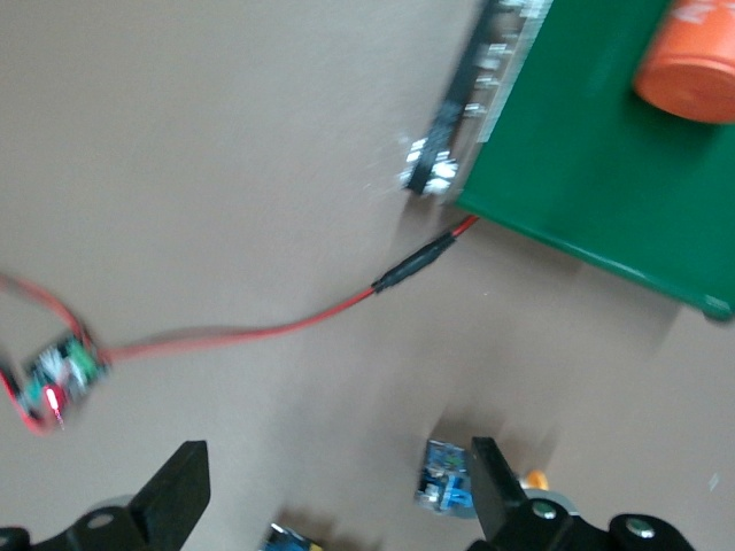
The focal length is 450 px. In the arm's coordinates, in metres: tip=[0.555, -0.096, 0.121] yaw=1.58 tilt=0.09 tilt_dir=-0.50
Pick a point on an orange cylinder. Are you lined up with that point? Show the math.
Orange cylinder: pixel (685, 77)
Going straight down, the gripper lands at: (364, 341)
Offset right in the image ≈ 0.141 m
Offset up in the image ≈ 0.138 m
Image right, in the arm's axes = (cos(yaw), sin(yaw)) = (cos(1.58), sin(1.58)) = (-0.009, 1.000)
Image up, in the arm's axes = (-sin(yaw), cos(yaw)) = (-1.000, -0.009)
Move = offset right × image right + offset up × image up = 0.141 × (-0.009, 1.000) + 0.138 × (-1.000, -0.009) = (-0.139, 0.140) m
Goal = tip + move = (0.555, -0.096) + (-0.139, 0.140) = (0.416, 0.044) m
Length of the move = √((-0.139)² + 0.140²) = 0.197 m
Lined up (within 0.02 m)? 0.197 ≥ 0.02, so no
